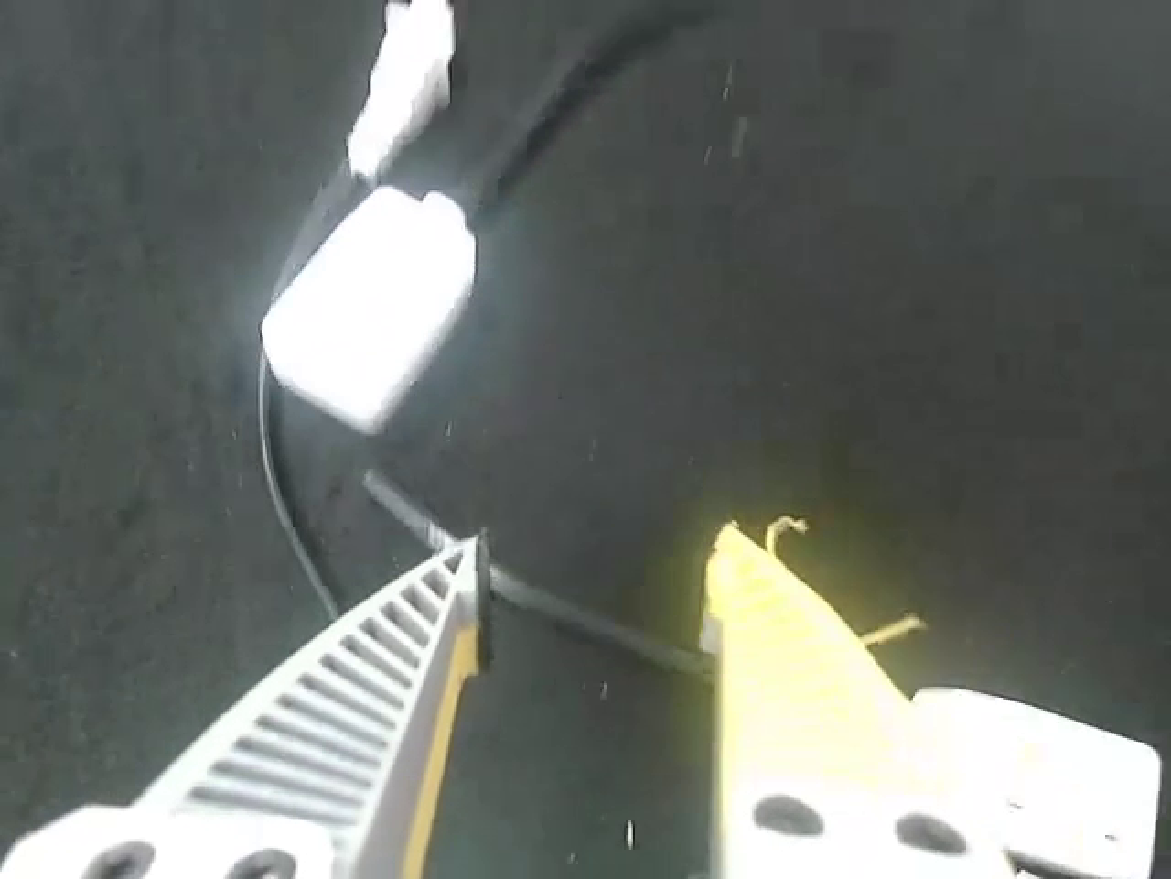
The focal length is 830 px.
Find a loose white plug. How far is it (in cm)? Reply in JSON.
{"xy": [405, 83], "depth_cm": 21.1}
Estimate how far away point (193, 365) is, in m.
0.195
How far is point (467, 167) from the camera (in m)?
0.222
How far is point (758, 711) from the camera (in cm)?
9.3
